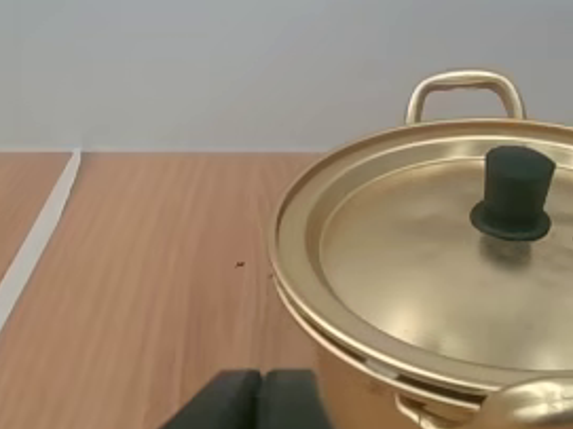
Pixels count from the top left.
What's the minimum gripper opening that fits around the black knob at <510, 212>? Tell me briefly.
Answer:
2.1cm or so.
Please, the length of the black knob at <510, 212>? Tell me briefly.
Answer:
I'd guess 3.2cm.
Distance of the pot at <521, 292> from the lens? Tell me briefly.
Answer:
It's 26.1cm away.
